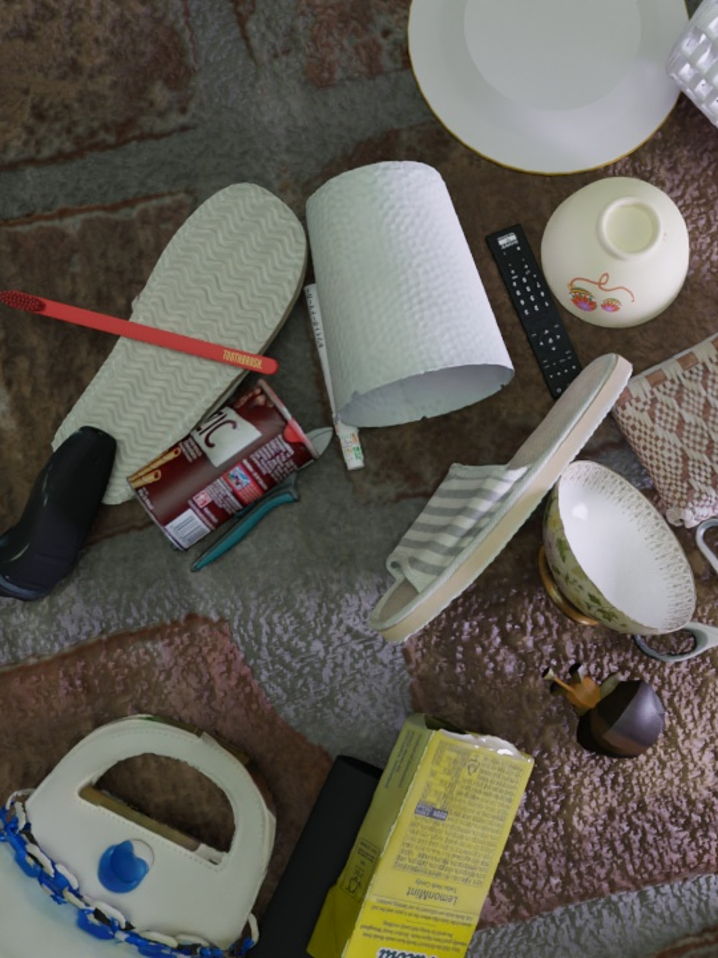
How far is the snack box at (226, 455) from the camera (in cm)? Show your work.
Opposite edges: (152, 520), (292, 415)
Actual size parallel to the image plane ≈ 12.6 cm
Size in pixels = sqrt((292 - 152)^2 + (520 - 415)^2) = 175 px
Focal length ≈ 1220 px
Depth = focal length * actual size / size in pixels = 1220 * 12.6 / 175 = 87.8 cm
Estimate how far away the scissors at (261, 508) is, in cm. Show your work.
Opposite edges: (328, 427), (198, 571)
Actual size parallel to the image plane ≈ 14.7 cm
Size in pixels = sqrt((328 - 198)^2 + (571 - 427)^2) = 194 px
Depth = focal length * actual size / size in pixels = 1220 * 14.7 / 194 = 92.4 cm
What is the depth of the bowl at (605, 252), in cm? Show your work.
Opposite edges: (615, 176), (615, 329)
Actual size parallel to the image plane ≈ 11.6 cm
Size in pixels = 329 - 176 = 153 px
Depth = focal length * actual size / size in pixels = 1220 * 11.6 / 153 = 92.5 cm
